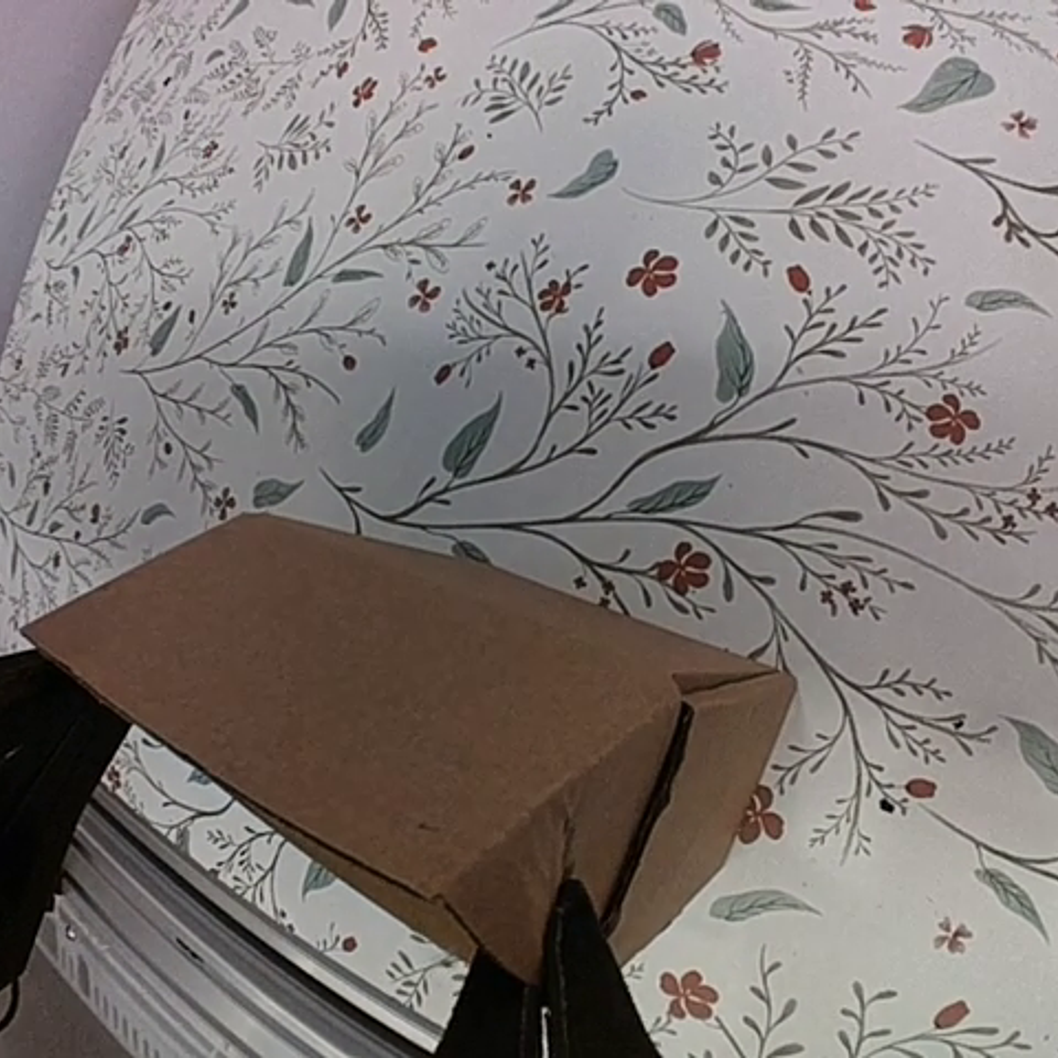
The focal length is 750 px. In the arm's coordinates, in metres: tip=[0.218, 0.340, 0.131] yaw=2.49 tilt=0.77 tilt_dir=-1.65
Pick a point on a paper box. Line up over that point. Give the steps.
Paper box: at (468, 737)
Spot straight below the gripper: (541, 911)
Error right in the picture ≈ -0.007 m
Error up in the picture ≈ 0.025 m
Picture right, in the arm's axes = (cos(yaw), sin(yaw)) = (cos(2.49), sin(2.49)) = (-0.795, 0.606)
Picture up, in the arm's axes = (-sin(yaw), cos(yaw)) = (-0.606, -0.795)
Move = error right × picture right + error up × picture up = -0.007 × (-0.795, 0.606) + 0.025 × (-0.606, -0.795) = (-0.010, -0.024) m
Target = tip + move = (0.218, 0.340) + (-0.010, -0.024) = (0.208, 0.316) m
Length of the move = √((-0.010)² + (-0.024)²) = 0.026 m
Lined up before the move (within 0.02 m)? 0.026 ≥ 0.02, so no
